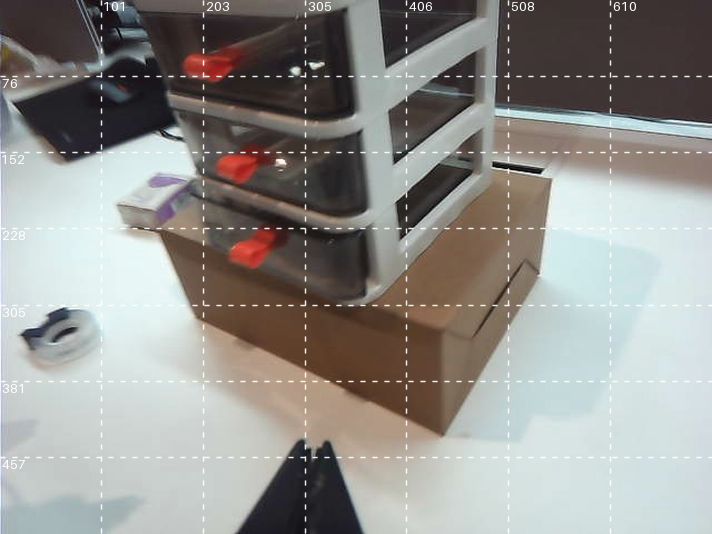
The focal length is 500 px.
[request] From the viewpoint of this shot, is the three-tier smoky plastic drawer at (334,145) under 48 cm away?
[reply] Yes.
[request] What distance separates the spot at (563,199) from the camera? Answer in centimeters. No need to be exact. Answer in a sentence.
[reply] The camera is separated from the spot at (563,199) by 50 cm.
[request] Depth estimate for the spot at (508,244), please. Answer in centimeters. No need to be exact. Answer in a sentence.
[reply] From the lens, the spot at (508,244) is about 32 cm away.
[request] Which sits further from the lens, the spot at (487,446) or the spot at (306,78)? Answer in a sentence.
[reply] Of the spot at (306,78) and the spot at (487,446), the one farther from the camera is the spot at (487,446).
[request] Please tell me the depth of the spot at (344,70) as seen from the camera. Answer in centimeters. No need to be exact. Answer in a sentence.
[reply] The estimated depth of the spot at (344,70) from the camera is 20 cm.
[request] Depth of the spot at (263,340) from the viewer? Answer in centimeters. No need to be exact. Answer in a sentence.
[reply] The spot at (263,340) has a depth from the camera of 38 cm.
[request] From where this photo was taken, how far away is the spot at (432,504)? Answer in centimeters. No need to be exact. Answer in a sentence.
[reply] The camera's distance to the spot at (432,504) comes out to 28 cm.
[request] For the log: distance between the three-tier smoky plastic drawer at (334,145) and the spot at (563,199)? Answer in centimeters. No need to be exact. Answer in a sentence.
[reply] The real-world distance between the three-tier smoky plastic drawer at (334,145) and the spot at (563,199) is approximately 34 cm.
